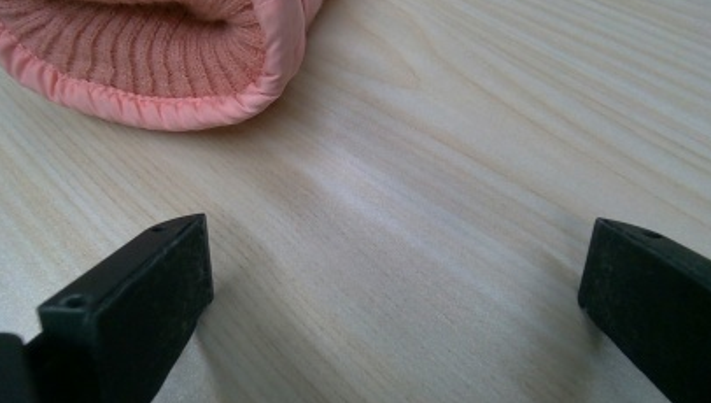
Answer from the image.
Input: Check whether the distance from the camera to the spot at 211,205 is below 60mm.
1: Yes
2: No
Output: 2
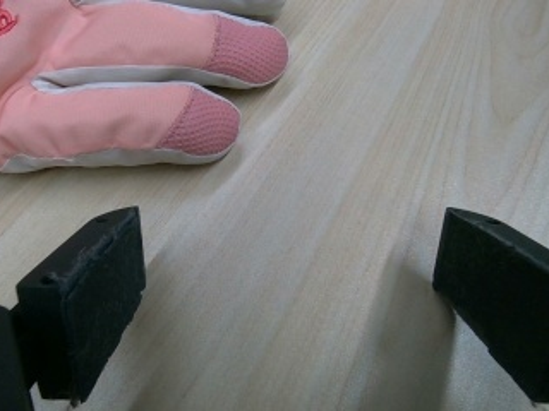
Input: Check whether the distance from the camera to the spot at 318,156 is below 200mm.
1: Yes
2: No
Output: 1
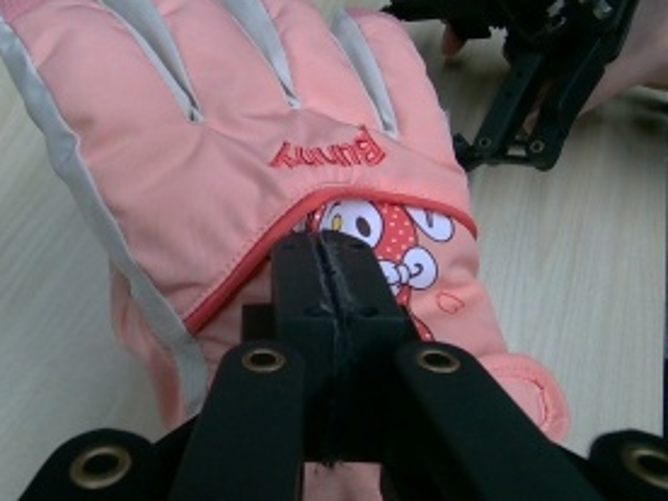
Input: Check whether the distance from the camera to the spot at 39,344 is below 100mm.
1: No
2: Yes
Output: 1
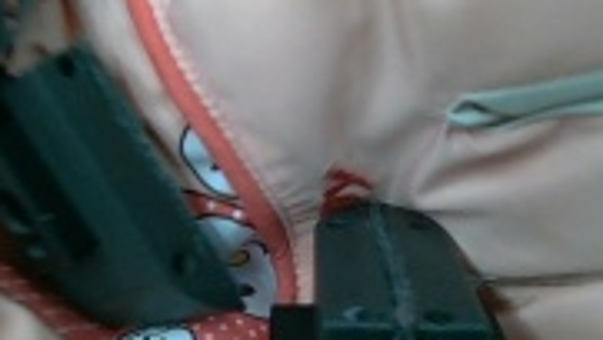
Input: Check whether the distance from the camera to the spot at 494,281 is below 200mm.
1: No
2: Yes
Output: 2
